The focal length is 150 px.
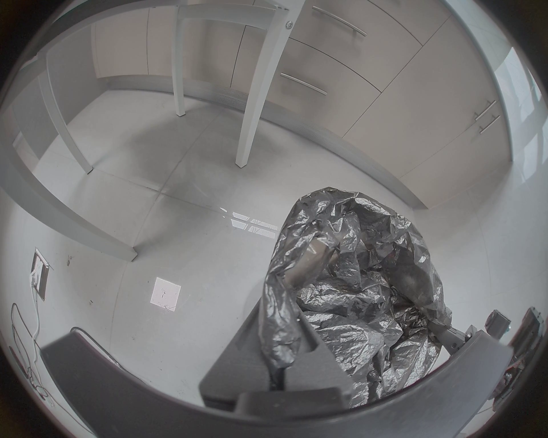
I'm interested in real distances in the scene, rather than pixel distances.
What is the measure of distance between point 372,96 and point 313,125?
0.254 m

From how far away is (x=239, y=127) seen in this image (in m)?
0.493

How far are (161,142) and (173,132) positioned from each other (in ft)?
0.178

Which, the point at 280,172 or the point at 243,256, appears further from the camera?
the point at 280,172

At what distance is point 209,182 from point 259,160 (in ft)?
0.597

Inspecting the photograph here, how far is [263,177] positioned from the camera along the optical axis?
440 mm

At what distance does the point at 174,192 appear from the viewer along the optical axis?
330mm

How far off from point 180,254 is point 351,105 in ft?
2.167

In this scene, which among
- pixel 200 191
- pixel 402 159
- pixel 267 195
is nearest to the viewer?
pixel 200 191

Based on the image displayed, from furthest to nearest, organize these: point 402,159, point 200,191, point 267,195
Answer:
point 402,159 → point 267,195 → point 200,191

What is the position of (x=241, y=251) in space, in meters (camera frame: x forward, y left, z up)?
(0.338, 0.077, -0.074)

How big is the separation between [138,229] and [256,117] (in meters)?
0.372

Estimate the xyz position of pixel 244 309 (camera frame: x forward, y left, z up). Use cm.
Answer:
(29.2, 6.5, -19.8)

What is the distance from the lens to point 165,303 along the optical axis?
234mm

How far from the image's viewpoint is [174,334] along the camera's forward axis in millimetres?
214

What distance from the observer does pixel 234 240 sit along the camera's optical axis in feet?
1.124

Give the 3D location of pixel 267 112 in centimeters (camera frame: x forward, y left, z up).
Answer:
(53.1, 2.5, 44.2)

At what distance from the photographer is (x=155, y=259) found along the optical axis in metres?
0.262

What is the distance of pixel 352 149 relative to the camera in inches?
22.46

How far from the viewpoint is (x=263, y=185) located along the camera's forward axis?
429mm

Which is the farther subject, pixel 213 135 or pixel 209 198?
pixel 213 135

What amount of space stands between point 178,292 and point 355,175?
79.2 centimetres

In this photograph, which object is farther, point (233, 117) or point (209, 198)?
point (233, 117)
